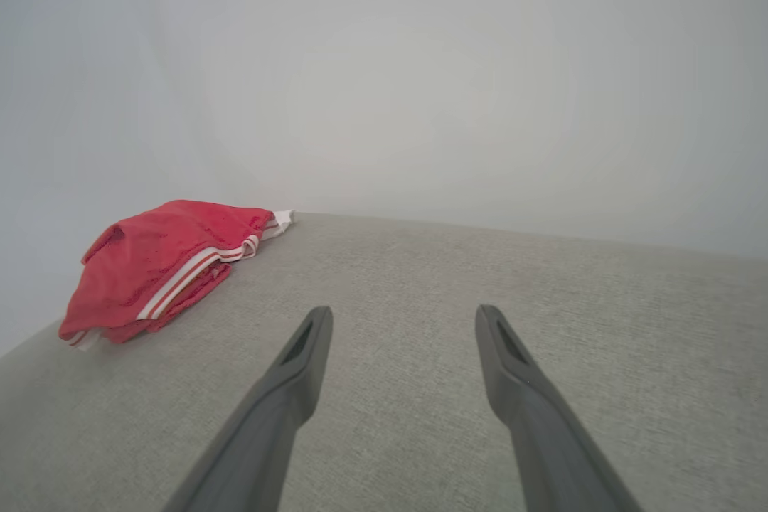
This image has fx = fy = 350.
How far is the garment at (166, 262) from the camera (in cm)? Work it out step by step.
Real size ≈ 9.9 cm
Edge pixels: (133, 216), (195, 301)
Apparent size = √((195 − 133)² + (301 − 216)²) = 105 px
Depth = focal length × real size / apparent size = 350 × 9.9 / 105 = 33.0 cm
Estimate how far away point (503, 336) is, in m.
0.095
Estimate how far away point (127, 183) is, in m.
0.819
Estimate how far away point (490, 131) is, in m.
0.478
